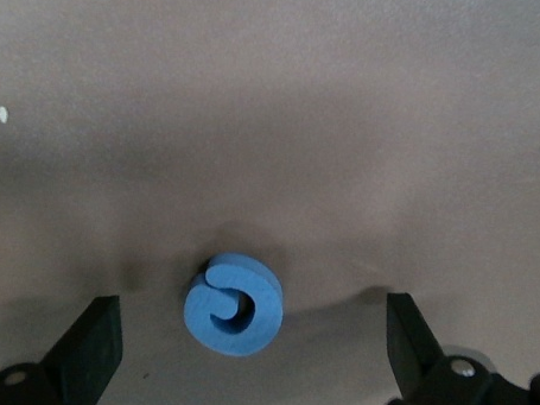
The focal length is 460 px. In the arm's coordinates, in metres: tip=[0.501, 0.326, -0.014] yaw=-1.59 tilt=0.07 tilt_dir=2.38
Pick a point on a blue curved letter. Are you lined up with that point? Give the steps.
Blue curved letter: pixel (234, 305)
Spot straight below the gripper: (253, 303)
Offset right in the image ≈ -0.004 m
Offset up in the image ≈ 0.009 m
Image right, in the arm's axes = (cos(yaw), sin(yaw)) = (cos(-1.59), sin(-1.59)) = (-0.019, -1.000)
Image up, in the arm's axes = (-sin(yaw), cos(yaw)) = (1.000, -0.019)
Move = offset right * image right + offset up * image up = -0.004 * (-0.019, -1.000) + 0.009 * (1.000, -0.019) = (0.009, 0.004) m
Target = tip + move = (0.501, 0.326) + (0.009, 0.004) = (0.510, 0.330) m
Length of the move = sqrt(0.009^2 + 0.004^2) = 0.010 m
Lined up (within 0.02 m)? 0.010 < 0.02, so yes
